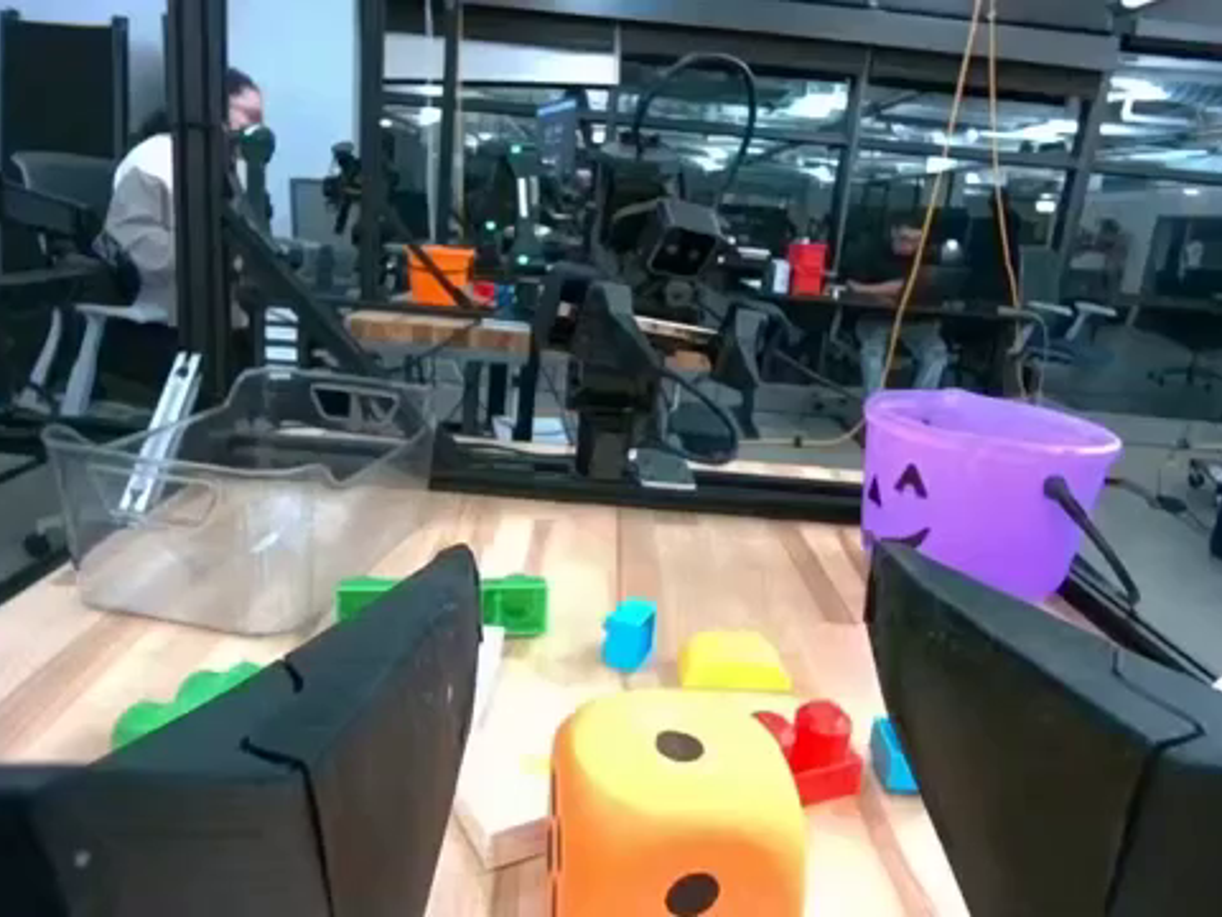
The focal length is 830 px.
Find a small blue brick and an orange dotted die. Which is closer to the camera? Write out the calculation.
Small blue brick: pixel (630, 622), depth ≈ 48.4 cm
Orange dotted die: pixel (675, 826), depth ≈ 25.5 cm
Compare the depths: 25.5 < 48.4
Closer: orange dotted die
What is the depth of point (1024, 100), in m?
4.642
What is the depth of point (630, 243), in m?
0.646
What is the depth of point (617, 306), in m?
0.559
